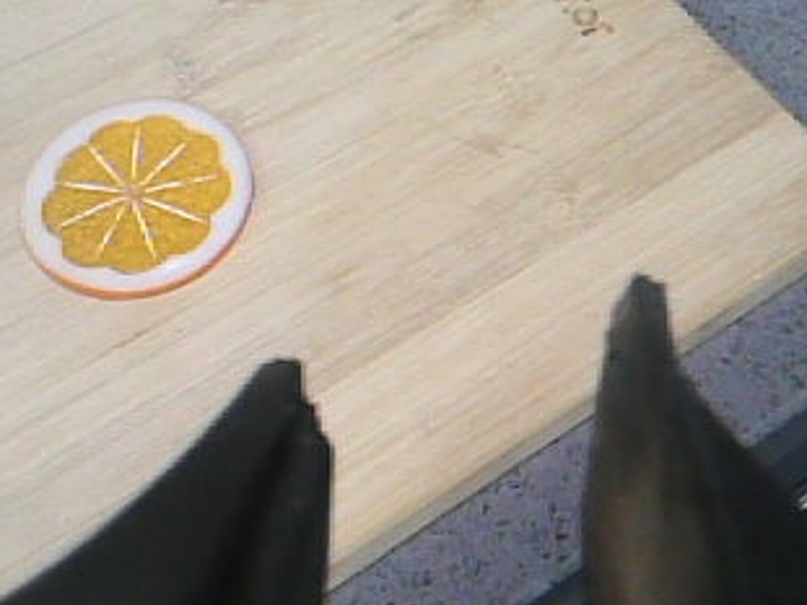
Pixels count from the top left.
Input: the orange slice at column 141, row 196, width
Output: 5.8 cm
